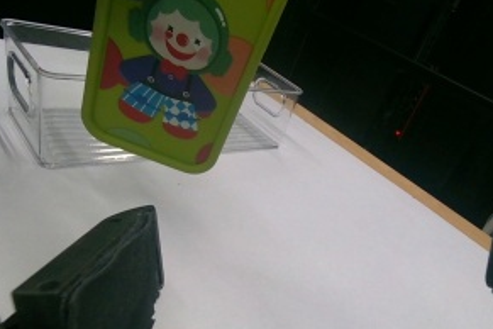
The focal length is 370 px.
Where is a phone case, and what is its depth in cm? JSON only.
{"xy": [180, 43], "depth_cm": 17.2}
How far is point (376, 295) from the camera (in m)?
0.286
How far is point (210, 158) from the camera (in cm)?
21.1
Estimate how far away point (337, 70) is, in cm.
171.2
